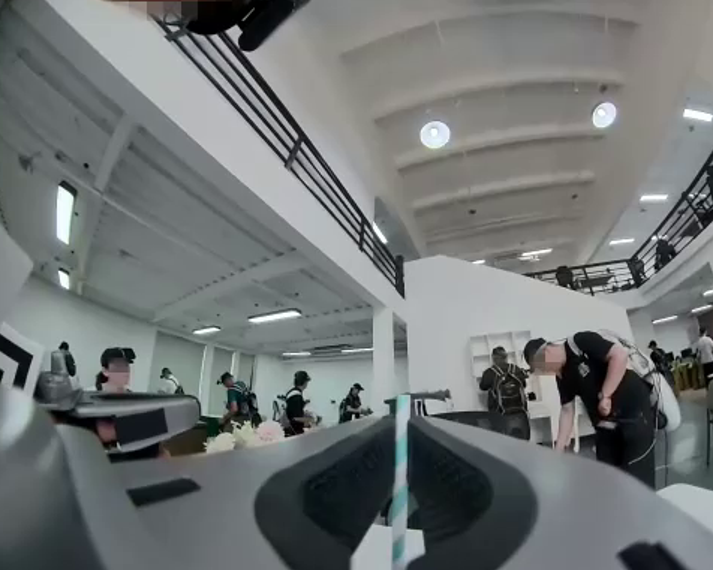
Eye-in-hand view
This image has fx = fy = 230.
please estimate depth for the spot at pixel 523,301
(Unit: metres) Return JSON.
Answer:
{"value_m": 3.330}
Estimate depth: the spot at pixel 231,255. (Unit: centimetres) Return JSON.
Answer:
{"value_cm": 285.4}
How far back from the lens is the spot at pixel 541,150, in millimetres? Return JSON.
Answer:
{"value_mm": 4421}
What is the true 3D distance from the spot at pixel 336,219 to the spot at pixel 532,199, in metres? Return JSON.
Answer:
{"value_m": 6.917}
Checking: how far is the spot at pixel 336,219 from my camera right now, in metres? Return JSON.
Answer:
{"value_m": 2.895}
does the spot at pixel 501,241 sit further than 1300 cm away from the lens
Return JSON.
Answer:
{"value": false}
